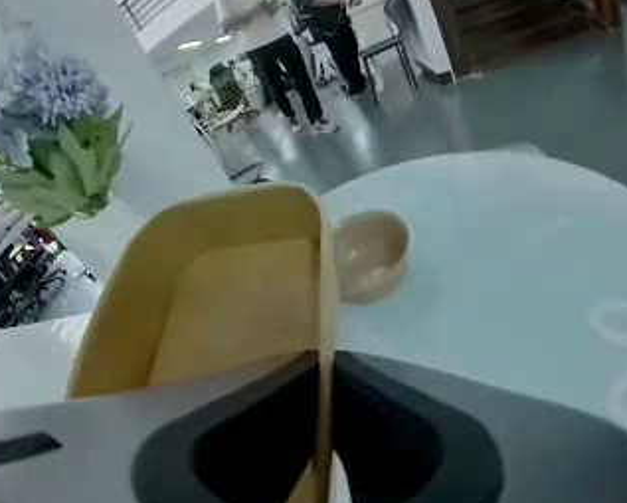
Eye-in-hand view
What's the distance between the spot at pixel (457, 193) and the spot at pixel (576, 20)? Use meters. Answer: That's roughly 2.649 m.
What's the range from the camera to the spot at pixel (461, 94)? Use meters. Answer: 1.650 m or so.
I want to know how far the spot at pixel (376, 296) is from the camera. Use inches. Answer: Looks like 12.1 in.
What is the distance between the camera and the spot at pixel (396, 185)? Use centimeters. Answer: The camera is 42.9 cm from the spot at pixel (396, 185).
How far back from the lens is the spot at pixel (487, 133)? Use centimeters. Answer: 130.0 cm from the camera.
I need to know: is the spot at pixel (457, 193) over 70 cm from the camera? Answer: nope
